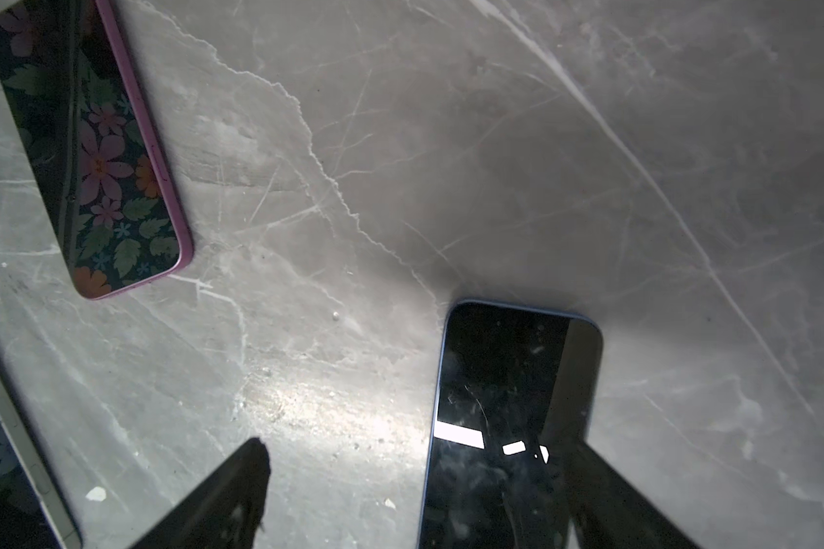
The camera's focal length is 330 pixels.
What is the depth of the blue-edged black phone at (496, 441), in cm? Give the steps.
Physical span ≈ 6.0 cm
Edges: (432, 432), (557, 450)
Span in pixels = √((557 − 432)² + (450 − 432)²) = 126 px
Depth = focal length × physical span / span in pixels = 330 × 6.0 / 126 = 15.7 cm
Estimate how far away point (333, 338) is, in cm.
17.5
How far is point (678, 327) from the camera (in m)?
0.157
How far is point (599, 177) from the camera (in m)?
0.156
